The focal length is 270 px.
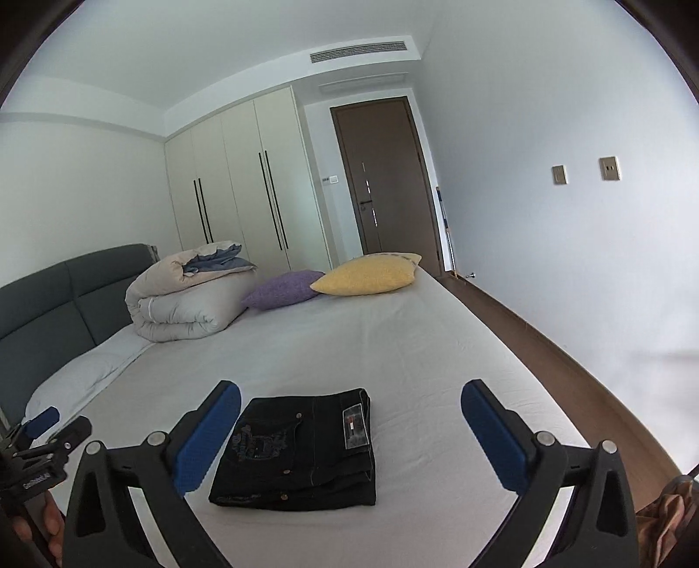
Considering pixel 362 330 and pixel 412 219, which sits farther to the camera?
pixel 412 219

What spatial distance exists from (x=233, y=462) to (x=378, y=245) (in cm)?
311.9

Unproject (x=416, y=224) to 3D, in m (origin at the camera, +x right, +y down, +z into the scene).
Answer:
(0.856, -0.948, 3.184)

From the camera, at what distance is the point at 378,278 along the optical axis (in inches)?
42.50

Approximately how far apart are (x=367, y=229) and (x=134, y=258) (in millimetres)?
2558

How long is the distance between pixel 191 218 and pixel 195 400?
2.509 m

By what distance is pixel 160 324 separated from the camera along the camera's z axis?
3.738 ft

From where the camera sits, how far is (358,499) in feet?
0.862

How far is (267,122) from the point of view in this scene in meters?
2.256

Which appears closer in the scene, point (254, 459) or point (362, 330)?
point (254, 459)

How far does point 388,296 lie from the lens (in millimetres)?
1040

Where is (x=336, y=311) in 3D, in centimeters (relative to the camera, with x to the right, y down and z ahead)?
(-4.4, 3.9, 102.5)

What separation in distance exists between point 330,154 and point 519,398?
127.10 inches

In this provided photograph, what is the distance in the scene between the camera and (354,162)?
2.946m

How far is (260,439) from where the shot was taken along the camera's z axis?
15.69 inches

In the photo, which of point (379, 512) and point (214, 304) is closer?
point (379, 512)

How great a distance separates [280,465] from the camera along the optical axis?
338 millimetres

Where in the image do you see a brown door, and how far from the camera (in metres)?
(384, 183), 3.033 metres
